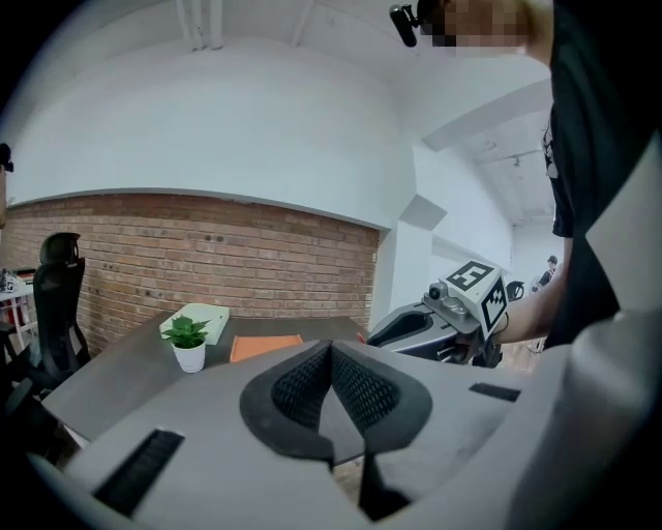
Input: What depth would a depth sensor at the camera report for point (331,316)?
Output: Roughly 42.2 inches
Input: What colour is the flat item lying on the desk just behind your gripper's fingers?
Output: The flat item is orange.
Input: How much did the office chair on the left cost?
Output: I can't tell what the chair cost from what I see.
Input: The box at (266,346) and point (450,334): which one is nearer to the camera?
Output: Point (450,334)
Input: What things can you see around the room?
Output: Desk, potted plant, office chair, brick wall, people
